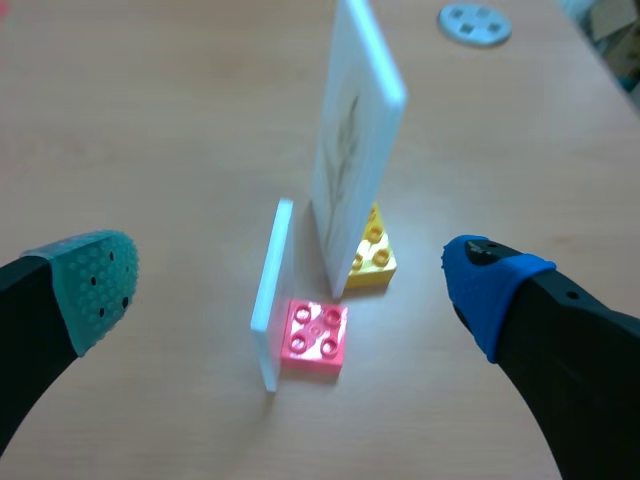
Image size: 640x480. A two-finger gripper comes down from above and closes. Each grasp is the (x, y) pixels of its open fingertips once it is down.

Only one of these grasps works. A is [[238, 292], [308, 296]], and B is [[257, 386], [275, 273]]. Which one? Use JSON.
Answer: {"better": "A", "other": "finger_hits_object"}

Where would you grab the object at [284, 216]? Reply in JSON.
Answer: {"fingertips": [[240, 289], [307, 296]]}

